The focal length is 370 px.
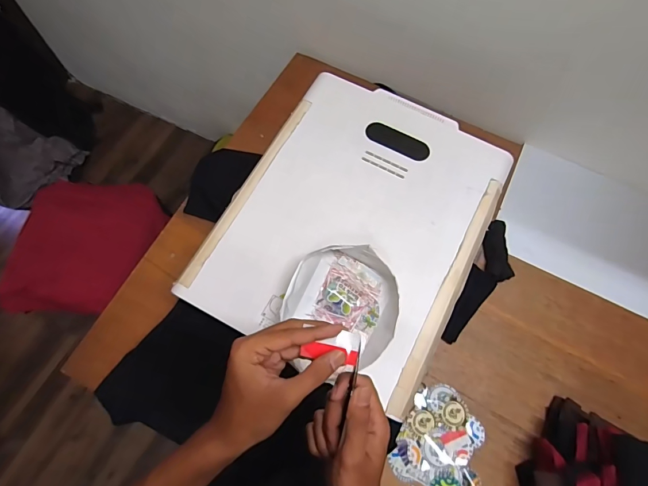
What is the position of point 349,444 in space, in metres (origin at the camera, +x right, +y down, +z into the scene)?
(0.023, 0.184, 0.337)

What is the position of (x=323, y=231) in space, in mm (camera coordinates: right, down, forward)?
(0, -19, 615)

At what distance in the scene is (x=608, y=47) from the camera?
0.948m

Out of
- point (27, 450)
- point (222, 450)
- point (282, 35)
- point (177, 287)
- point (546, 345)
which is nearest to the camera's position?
point (222, 450)

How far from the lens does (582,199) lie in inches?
34.30

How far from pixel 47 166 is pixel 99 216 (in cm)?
105.7

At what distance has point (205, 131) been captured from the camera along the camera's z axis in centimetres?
183.6

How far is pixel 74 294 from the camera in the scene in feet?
3.342

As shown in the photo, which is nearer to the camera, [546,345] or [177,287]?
[177,287]

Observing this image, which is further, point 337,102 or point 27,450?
point 27,450

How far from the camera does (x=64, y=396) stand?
1.378m

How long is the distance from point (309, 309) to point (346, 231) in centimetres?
14.7

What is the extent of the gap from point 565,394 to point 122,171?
187.1 cm

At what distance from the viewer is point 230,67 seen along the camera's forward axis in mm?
1856

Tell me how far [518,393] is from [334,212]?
48.1 cm

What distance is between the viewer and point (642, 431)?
26.62 inches

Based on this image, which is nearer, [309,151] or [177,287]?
[177,287]

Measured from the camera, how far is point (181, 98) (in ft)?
6.067

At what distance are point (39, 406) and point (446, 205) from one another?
1573 millimetres

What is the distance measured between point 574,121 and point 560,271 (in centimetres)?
47.5

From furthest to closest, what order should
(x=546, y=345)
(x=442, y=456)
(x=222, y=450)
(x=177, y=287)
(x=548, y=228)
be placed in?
(x=548, y=228) > (x=546, y=345) > (x=442, y=456) > (x=177, y=287) > (x=222, y=450)

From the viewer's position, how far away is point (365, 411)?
0.345m

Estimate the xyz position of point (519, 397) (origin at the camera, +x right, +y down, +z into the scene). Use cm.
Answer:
(36.1, 28.7, 68.7)
